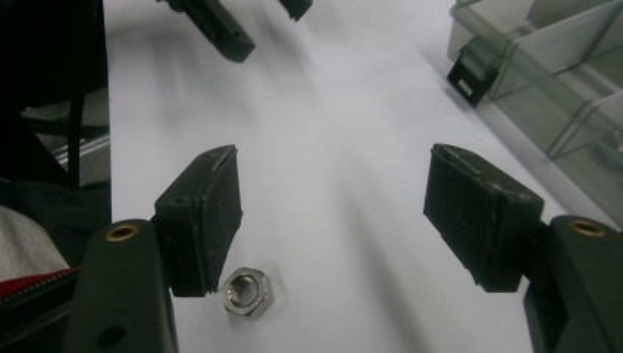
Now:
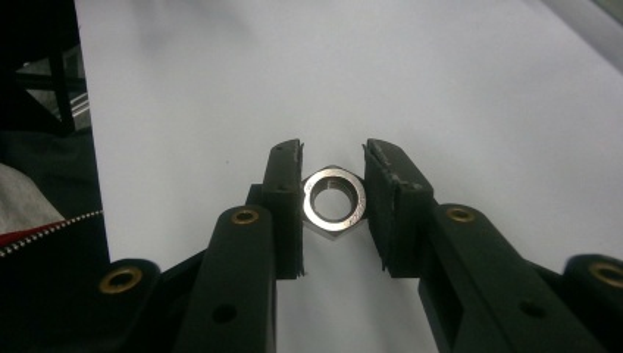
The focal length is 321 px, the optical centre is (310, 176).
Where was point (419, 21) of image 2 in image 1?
[392, 120]
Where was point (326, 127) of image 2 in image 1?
[316, 200]
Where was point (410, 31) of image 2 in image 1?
[385, 128]
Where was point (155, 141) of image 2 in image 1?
hidden
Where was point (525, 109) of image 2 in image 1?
hidden
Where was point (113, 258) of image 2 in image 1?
hidden
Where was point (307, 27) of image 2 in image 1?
[304, 117]
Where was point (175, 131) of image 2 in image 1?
hidden
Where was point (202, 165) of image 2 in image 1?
hidden
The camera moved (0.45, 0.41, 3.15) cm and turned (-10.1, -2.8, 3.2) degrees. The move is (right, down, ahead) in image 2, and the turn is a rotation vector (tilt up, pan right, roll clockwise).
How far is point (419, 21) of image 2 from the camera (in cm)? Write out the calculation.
In image 1: (392, 120)
Lens distortion: small
Without the rotation = (392, 120) rotated by (10.1, 2.8, -3.2) degrees = (408, 53)
Disparity in y = 53 − 21 = 32 px
Pixels from centre = 53 − 176 = -123 px
Depth = (focal length × move down − pixels from centre × move ahead) ÷ disparity = (321 × 0.41 − (-123) × 3.15) ÷ 32 = (131.61 − (-387.45)) ÷ 32 = 519.06 ÷ 32 = 16.2 cm
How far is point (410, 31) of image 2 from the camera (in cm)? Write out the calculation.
In image 1: (385, 128)
Lens distortion: small
Without the rotation = (385, 128) rotated by (10.1, 2.8, -3.2) degrees = (401, 62)
Disparity in y = 62 − 31 = 31 px
Pixels from centre = 62 − 176 = -114 px
Depth = (focal length × move down − pixels from centre × move ahead) ÷ disparity = (321 × 0.41 − (-114) × 3.15) ÷ 31 = (131.61 − (-359.1)) ÷ 31 = 490.71 ÷ 31 = 15.8 cm
